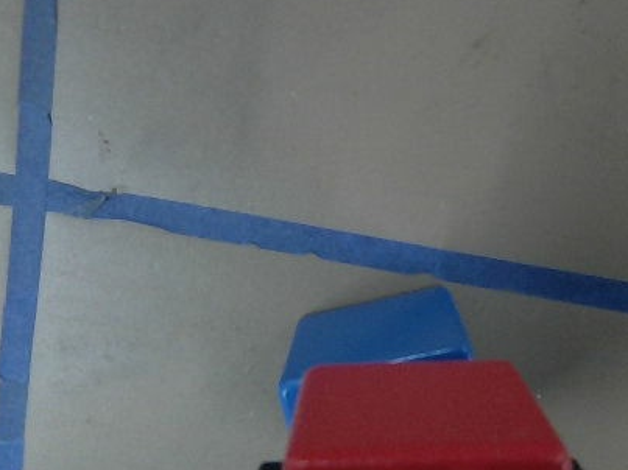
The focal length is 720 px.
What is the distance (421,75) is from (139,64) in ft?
0.268

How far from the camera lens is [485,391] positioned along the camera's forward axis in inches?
6.08

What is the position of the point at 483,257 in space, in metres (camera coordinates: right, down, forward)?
(0.052, 0.007, 0.218)

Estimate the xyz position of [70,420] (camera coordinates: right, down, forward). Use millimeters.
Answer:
(-79, 61, 241)

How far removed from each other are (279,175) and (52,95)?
0.070 meters

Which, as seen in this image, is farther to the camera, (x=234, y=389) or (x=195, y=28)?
(x=234, y=389)

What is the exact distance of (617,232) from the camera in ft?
0.701

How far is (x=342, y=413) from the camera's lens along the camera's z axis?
0.149 meters

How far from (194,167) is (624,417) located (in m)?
0.157

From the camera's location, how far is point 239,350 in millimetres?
231

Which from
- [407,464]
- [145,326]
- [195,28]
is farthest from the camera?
[145,326]

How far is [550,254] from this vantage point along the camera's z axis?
21.7 cm

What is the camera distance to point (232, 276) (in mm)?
226

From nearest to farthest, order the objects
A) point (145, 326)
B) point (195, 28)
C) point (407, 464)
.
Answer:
point (407, 464), point (195, 28), point (145, 326)

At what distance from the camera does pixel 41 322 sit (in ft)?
0.768

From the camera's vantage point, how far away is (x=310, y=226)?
0.723 ft

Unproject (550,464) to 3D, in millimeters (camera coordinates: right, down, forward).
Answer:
(44, 42, 131)

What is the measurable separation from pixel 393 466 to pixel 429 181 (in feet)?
0.338

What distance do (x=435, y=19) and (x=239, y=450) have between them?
0.149 m

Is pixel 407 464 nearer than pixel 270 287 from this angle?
Yes

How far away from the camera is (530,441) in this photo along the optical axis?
0.441ft

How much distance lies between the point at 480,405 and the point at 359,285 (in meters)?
0.080

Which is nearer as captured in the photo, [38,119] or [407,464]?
[407,464]
